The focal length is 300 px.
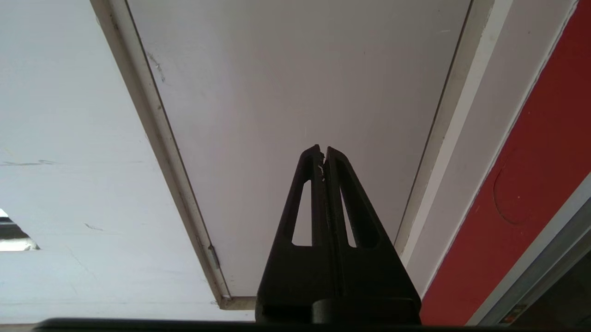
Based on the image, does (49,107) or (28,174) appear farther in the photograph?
(28,174)

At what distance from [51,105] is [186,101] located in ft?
0.745

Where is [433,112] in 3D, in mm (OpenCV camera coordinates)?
(256, -105, 564)

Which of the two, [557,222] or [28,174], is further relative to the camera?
[28,174]

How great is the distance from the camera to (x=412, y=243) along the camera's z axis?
793 millimetres

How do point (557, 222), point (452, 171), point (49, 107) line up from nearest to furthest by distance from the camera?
point (557, 222) < point (49, 107) < point (452, 171)

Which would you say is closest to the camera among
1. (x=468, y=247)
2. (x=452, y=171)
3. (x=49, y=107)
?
(x=49, y=107)

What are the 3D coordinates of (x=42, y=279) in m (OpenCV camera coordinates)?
(-0.776, 0.339, 0.918)

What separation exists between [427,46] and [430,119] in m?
0.143

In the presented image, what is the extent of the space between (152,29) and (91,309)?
41.26 inches

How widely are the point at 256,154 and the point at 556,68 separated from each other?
512 millimetres

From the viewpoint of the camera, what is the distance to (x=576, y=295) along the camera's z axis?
58.0 centimetres

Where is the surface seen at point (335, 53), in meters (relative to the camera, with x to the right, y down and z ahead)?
(0.063, -0.187, 0.490)

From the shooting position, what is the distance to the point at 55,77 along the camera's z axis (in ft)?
1.596

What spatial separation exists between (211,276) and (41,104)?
62.4 cm

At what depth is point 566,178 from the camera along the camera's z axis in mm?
430

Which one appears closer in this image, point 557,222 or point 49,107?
point 557,222

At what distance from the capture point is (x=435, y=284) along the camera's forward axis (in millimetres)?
858

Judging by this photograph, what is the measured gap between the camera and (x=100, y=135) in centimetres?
56.0

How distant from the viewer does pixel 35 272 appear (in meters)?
0.894

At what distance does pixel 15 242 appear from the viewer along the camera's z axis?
0.796 meters

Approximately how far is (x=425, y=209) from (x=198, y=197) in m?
0.532

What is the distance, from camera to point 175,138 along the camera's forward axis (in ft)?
1.959
